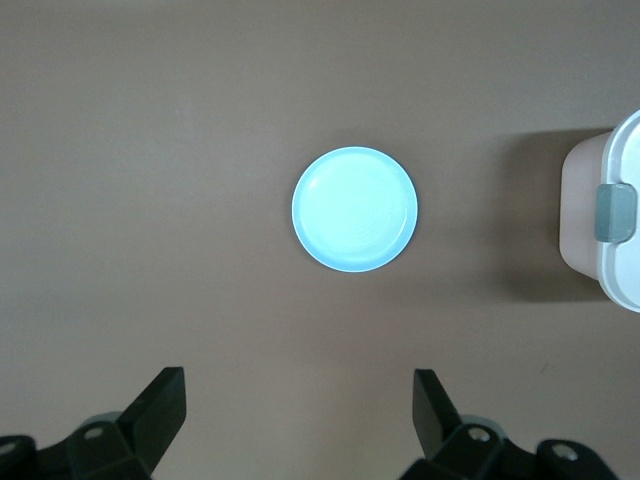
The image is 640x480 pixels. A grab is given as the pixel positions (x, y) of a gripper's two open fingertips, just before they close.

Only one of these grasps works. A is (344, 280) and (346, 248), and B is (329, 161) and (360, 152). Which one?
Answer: A

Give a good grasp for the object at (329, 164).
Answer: [[344, 173], [345, 140]]

